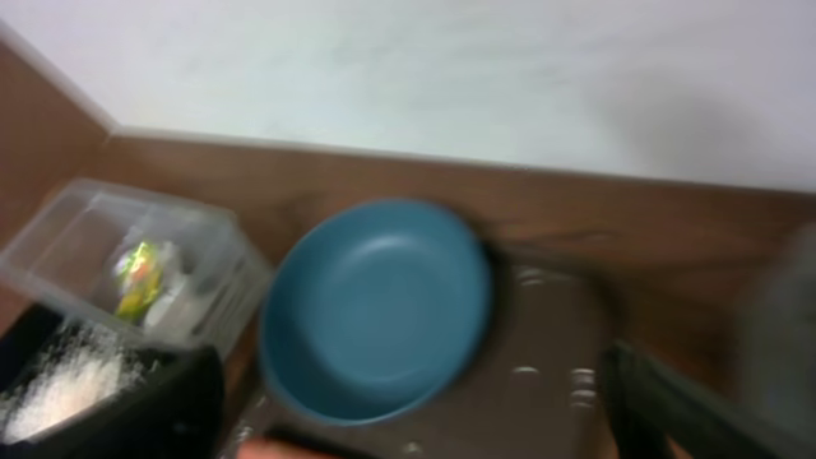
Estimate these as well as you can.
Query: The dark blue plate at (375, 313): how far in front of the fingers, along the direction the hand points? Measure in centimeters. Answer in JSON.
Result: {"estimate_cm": 24.9}
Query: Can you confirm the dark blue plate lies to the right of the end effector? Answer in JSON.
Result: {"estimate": false}
